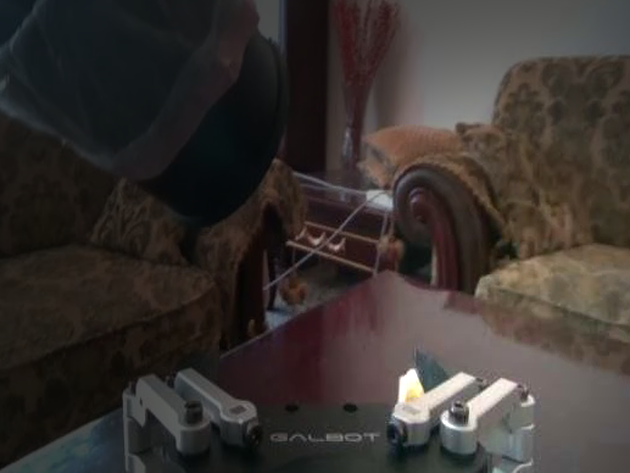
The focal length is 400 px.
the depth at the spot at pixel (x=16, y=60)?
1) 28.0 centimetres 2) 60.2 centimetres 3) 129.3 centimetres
1)
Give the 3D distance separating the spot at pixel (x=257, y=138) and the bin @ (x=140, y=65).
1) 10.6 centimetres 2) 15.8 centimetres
2)
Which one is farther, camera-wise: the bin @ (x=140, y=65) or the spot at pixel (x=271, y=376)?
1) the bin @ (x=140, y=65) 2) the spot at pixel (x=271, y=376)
2)
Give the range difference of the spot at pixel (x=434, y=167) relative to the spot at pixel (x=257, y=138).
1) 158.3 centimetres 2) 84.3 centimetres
2)
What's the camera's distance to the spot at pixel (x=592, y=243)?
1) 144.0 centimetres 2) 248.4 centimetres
1)
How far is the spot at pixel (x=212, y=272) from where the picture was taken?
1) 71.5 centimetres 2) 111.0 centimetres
2)
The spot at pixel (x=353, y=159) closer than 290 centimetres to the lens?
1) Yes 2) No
1)
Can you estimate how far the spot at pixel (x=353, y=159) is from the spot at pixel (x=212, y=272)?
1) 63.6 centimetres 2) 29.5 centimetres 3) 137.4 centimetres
3)
